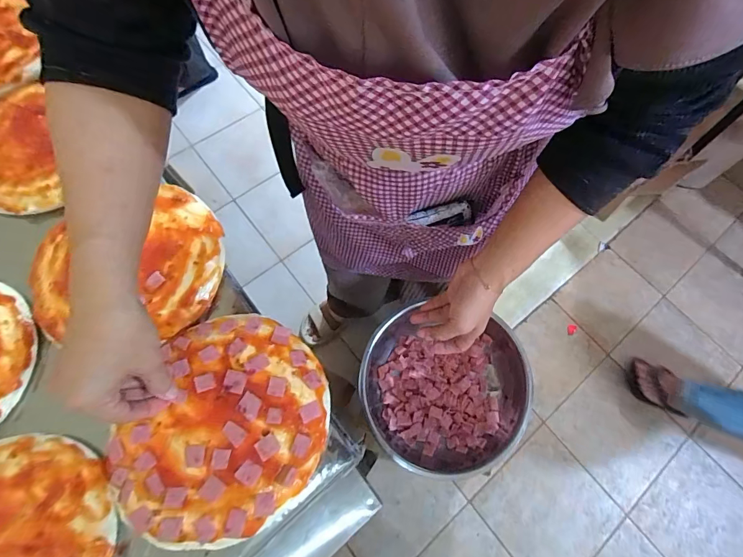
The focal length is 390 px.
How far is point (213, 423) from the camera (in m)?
0.36
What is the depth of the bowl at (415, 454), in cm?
62.3
